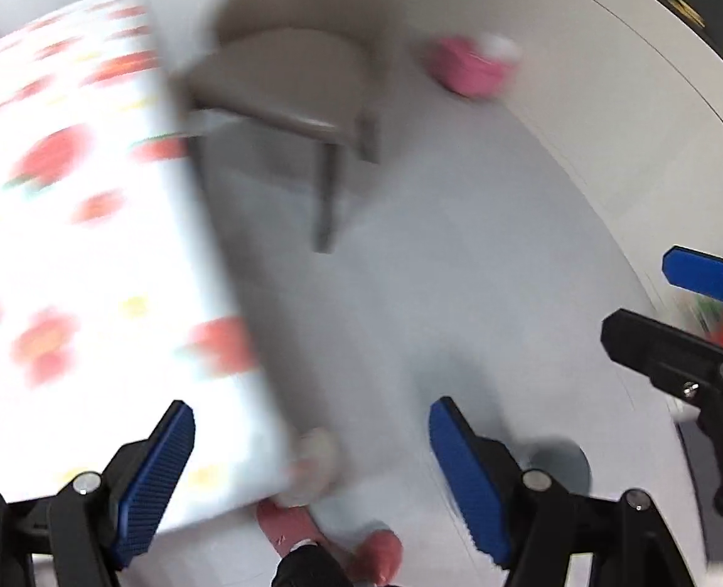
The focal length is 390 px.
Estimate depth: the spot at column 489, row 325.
Approx. 41.7 inches.

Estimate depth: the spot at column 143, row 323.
Approx. 7.2 inches.

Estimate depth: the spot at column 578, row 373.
Approx. 40.9 inches.

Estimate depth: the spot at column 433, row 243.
Approx. 45.6 inches.

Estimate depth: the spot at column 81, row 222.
Approx. 8.0 inches.

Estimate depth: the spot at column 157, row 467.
Approx. 2.9 inches.

